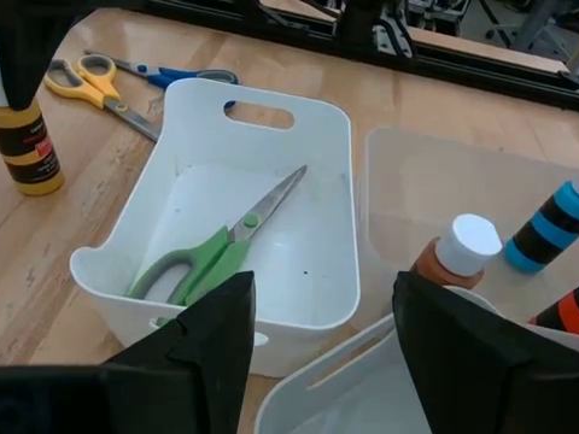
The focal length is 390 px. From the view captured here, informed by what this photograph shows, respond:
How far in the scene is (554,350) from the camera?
2.47 inches

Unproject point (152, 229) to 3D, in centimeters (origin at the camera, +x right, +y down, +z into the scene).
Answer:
(-9.8, 0.9, 27.8)

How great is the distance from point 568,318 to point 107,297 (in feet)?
0.887

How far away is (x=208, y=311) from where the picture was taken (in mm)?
78

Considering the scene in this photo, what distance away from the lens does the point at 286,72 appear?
49.6 centimetres

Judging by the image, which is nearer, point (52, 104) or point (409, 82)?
point (52, 104)

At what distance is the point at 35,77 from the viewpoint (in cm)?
22.8

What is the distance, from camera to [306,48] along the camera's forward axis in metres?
0.549

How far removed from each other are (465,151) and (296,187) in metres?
0.139

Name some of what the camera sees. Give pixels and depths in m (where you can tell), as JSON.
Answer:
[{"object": "brown bottle", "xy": [451, 262], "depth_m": 0.205}, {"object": "clear tray", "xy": [404, 192]}]

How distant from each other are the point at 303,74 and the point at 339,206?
29.5 centimetres

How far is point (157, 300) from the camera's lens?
247 mm

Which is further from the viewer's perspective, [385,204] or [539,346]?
[385,204]

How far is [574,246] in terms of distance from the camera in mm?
339

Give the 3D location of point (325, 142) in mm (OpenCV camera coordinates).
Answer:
(28, -59, 314)

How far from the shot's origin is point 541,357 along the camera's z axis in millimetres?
60

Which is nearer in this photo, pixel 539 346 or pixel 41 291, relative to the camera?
pixel 539 346

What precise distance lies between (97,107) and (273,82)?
20.1cm
